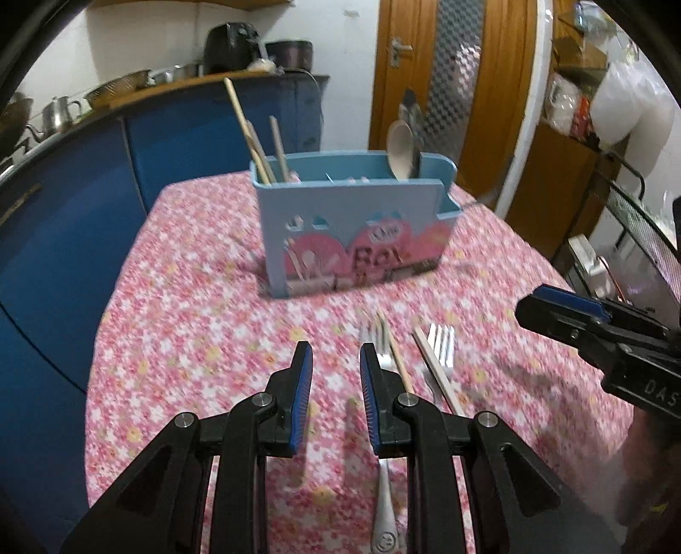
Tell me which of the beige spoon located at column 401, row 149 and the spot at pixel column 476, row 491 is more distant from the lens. beige spoon located at column 401, row 149
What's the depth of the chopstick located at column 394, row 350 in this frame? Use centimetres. 19.8
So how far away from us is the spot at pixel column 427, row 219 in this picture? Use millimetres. 217
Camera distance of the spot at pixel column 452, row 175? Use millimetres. 238
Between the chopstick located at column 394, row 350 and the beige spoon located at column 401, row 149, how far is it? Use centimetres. 17.8
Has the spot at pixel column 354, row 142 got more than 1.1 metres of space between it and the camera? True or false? true
